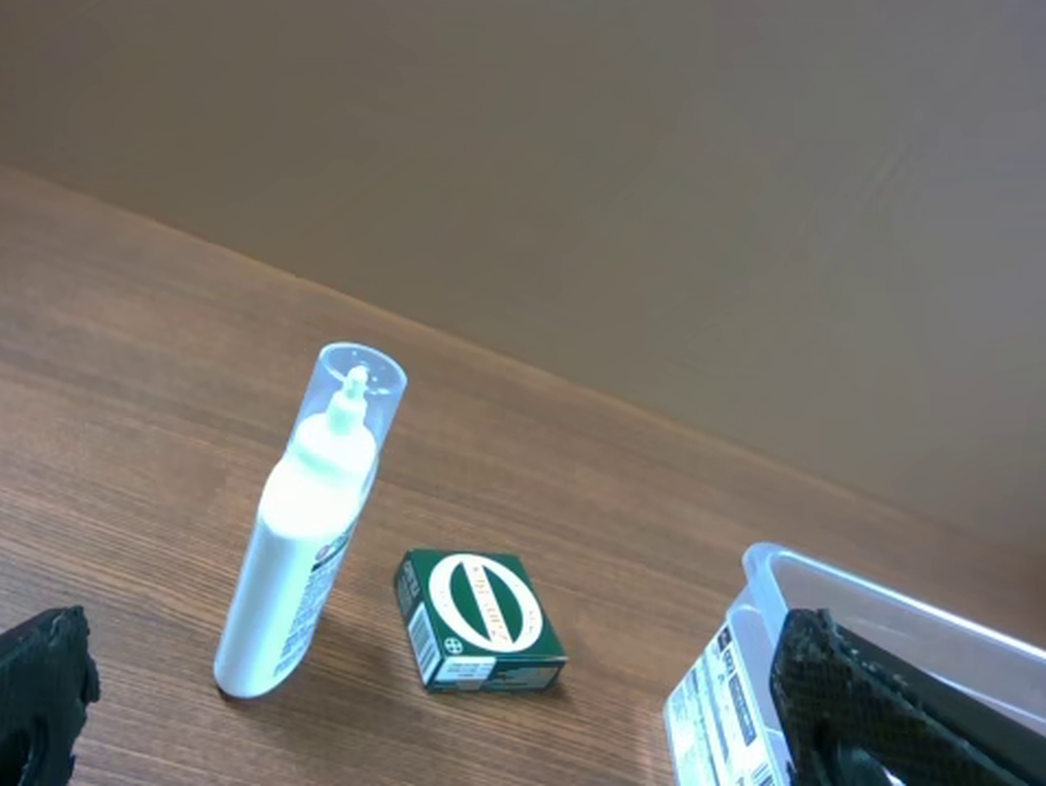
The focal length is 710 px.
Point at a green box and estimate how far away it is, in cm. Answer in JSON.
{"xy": [486, 646], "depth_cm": 30.4}
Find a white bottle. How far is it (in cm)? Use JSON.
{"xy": [327, 469], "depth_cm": 23.3}
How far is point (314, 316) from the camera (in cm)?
56.8
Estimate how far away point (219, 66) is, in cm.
54.5
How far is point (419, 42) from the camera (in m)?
0.520
